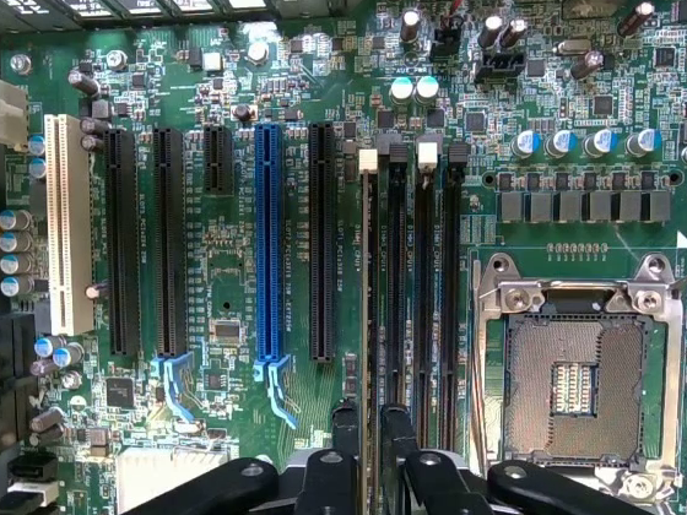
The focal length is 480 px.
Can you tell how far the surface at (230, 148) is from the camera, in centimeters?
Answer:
18.9 cm
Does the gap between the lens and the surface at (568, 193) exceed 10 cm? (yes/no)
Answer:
Yes
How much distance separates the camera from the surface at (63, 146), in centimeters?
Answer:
18.2 cm
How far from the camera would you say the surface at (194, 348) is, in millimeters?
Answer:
196 mm
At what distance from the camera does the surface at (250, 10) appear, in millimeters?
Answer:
185 mm
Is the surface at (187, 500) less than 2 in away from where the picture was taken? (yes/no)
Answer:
No
